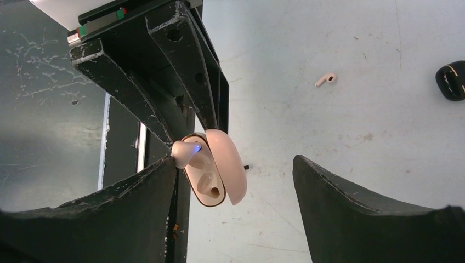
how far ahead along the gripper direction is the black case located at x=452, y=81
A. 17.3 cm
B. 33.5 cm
A.
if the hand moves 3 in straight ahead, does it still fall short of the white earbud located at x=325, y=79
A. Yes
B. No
A.
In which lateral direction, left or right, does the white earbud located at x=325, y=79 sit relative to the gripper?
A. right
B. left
A.
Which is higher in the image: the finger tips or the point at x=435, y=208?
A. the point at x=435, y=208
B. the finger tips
B.
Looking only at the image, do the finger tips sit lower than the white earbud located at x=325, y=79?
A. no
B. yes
B.
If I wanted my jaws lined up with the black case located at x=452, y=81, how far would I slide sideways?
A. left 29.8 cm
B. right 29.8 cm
B.
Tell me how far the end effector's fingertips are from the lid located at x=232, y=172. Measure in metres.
0.008 m
